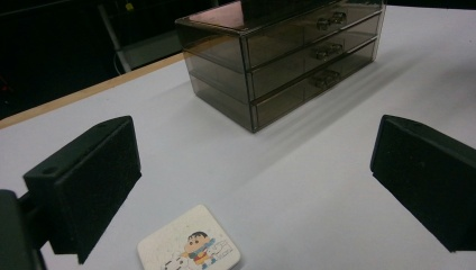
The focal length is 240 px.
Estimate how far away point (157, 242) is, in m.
0.179
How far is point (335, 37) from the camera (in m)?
0.281
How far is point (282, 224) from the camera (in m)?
0.181
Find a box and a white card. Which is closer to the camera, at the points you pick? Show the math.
Box: pixel (272, 53), depth ≈ 23.4 cm
White card: pixel (191, 245), depth ≈ 17.3 cm
Compare the depths: 17.3 < 23.4
Closer: white card
